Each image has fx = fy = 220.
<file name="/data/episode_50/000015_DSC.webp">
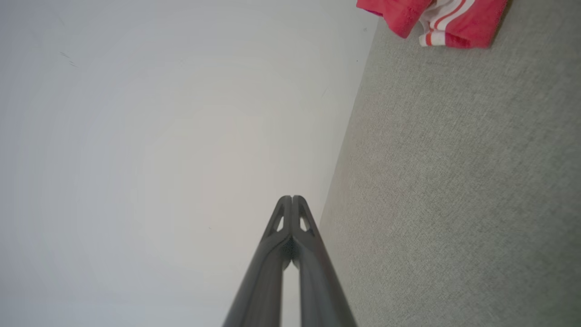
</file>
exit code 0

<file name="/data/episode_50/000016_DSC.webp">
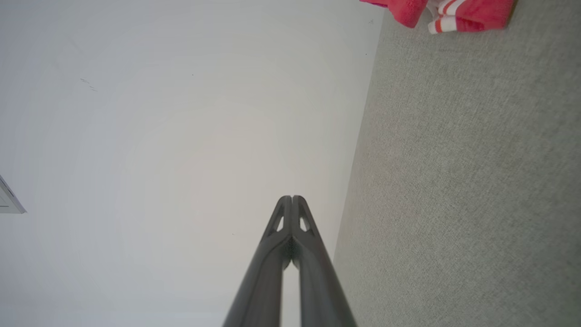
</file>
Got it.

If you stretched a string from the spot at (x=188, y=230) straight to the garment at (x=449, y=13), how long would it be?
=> Approximately 66.7 cm.
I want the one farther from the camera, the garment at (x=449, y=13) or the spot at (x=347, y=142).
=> The spot at (x=347, y=142).
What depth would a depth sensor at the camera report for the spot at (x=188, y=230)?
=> Approximately 60.9 cm.
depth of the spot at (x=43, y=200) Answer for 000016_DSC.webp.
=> Approximately 53.6 cm.
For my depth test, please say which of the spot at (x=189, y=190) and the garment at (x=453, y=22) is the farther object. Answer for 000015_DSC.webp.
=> The spot at (x=189, y=190).
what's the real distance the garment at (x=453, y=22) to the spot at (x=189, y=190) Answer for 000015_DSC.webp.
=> Approximately 57.6 cm.
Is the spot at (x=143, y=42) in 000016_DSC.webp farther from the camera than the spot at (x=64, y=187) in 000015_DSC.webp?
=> No.
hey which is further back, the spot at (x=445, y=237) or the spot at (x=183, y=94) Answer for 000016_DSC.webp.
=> The spot at (x=183, y=94).
